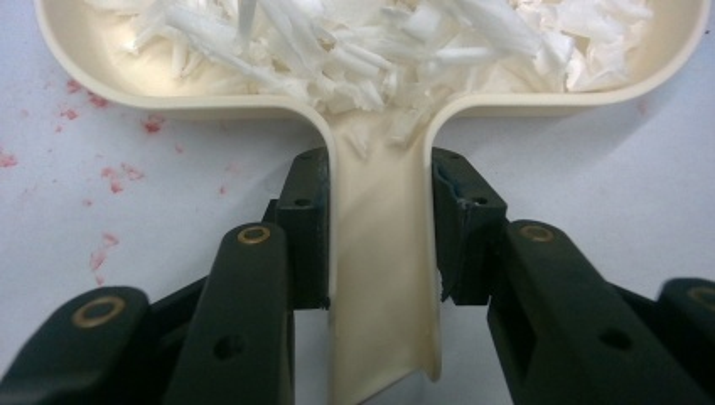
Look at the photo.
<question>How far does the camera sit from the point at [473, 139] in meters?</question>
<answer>approximately 0.109 m</answer>
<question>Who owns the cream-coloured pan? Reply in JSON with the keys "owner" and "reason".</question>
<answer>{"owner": null, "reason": "The photo can't show who owns it."}</answer>
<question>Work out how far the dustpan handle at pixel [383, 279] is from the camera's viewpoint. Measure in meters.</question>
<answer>approximately 0.094 m</answer>
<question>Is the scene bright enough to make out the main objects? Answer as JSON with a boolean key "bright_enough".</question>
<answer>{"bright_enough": true}</answer>
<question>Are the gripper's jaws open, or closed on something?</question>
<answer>Closed on a cream handle</answer>
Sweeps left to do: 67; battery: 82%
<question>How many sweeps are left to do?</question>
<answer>67 sweeps</answer>
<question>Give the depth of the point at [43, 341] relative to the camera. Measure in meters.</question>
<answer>approximately 0.044 m</answer>
